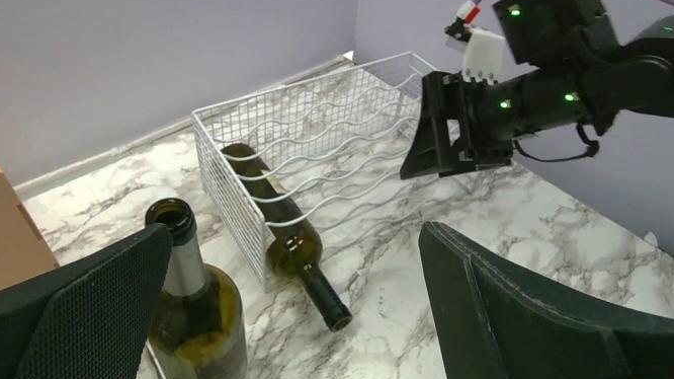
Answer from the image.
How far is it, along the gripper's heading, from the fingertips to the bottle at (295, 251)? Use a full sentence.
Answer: The axial distance from the jaws to the bottle at (295, 251) is 18.2 cm.
